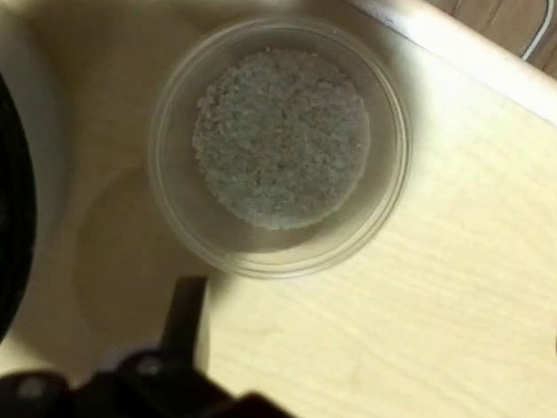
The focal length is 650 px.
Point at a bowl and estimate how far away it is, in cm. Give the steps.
Position in the image: (253, 251)
Endpoints: (148, 147), (409, 147)
Size in pixels = 409 - 148 = 261 px
Physical size ≈ 15.9 cm
Depth = focal length × physical size / size in pixels = 650 × 15.9 / 261 = 39.6 cm
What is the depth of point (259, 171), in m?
0.394
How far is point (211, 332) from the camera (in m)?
0.446
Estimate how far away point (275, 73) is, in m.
0.380
